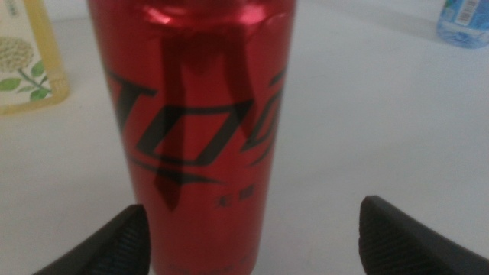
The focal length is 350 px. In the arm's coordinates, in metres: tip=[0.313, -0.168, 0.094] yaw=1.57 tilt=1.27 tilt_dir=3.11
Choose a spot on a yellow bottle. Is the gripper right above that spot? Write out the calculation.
Yellow bottle: pixel (27, 62)
Spot straight below the gripper: below the image
Offset right in the image ≈ -0.158 m
Offset up in the image ≈ 0.158 m
Image right, in the arm's axes = (cos(yaw), sin(yaw)) = (cos(1.57), sin(1.57)) = (0.001, 1.000)
Image up, in the arm's axes = (-sin(yaw), cos(yaw)) = (-1.000, 0.001)
Move = offset right × image right + offset up × image up = -0.158 × (0.001, 1.000) + 0.158 × (-1.000, 0.001) = (-0.158, -0.158) m
Target = tip + move = (0.313, -0.168) + (-0.158, -0.158) = (0.155, -0.326) m
Length of the move = √((-0.158)² + (-0.158)²) = 0.223 m
Lined up (within 0.02 m)? 0.223 ≥ 0.02, so no
